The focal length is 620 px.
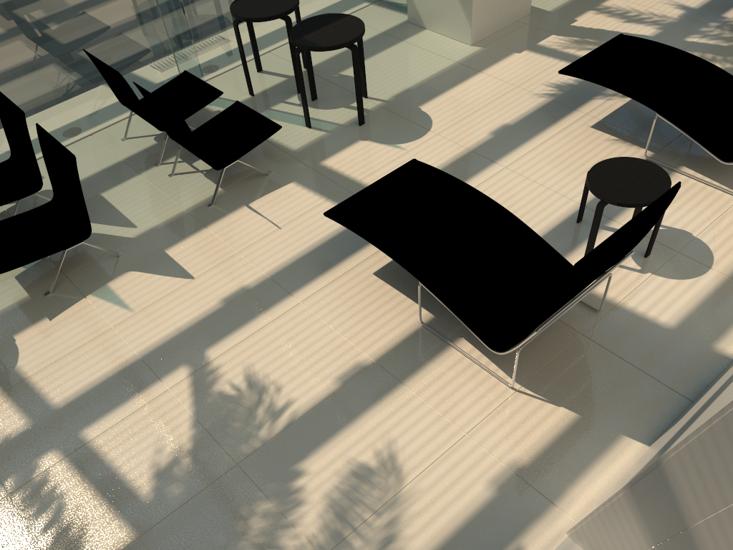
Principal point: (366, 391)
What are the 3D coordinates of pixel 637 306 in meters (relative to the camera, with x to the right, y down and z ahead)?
(1.86, -0.59, 4.30)

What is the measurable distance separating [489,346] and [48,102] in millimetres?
4954

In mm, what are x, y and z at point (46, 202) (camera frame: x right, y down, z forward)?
(-2904, -1715, 5671)

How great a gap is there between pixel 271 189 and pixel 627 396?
11.3 ft

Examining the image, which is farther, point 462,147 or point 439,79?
point 439,79

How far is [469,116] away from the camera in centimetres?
595

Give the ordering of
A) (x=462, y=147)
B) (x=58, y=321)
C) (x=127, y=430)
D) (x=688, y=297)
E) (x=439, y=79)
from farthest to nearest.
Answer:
(x=439, y=79) → (x=462, y=147) → (x=58, y=321) → (x=688, y=297) → (x=127, y=430)

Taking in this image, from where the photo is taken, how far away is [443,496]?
3.53 meters

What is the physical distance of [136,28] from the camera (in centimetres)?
606

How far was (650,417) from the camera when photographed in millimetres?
3741

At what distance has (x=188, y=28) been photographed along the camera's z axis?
233 inches

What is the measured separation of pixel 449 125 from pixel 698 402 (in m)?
3.74

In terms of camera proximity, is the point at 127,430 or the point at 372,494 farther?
the point at 127,430

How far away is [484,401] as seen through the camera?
391 cm

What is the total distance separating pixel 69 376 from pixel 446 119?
409cm

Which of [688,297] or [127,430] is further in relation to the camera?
[688,297]

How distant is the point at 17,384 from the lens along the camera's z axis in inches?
171

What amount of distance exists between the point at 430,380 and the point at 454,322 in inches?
21.3

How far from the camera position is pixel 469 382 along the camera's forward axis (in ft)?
13.2

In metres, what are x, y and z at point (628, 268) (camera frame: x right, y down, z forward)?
(1.90, -0.89, 4.53)

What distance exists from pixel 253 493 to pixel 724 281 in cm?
352

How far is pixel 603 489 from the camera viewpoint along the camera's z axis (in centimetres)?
348

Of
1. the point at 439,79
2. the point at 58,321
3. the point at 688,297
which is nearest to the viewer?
the point at 688,297
